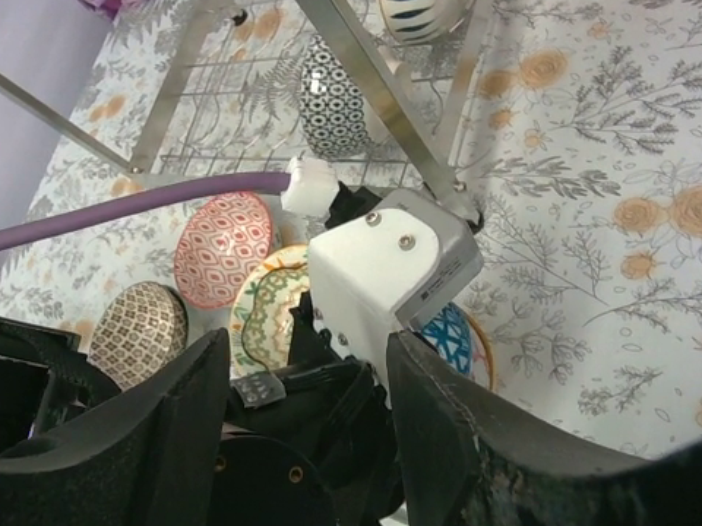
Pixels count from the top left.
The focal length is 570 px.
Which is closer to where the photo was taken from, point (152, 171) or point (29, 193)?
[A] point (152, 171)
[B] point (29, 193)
[A] point (152, 171)
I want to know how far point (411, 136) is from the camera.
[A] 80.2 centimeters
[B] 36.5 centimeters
[B] 36.5 centimeters
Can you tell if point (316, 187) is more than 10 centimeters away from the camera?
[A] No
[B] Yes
[B] Yes
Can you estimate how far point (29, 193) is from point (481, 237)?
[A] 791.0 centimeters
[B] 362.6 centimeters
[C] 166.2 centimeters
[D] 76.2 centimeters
[D] 76.2 centimeters
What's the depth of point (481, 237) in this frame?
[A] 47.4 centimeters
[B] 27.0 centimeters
[A] 47.4 centimeters
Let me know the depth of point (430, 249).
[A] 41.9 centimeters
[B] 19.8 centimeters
[B] 19.8 centimeters
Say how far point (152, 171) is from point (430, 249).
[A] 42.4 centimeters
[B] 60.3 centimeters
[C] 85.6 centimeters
[B] 60.3 centimeters
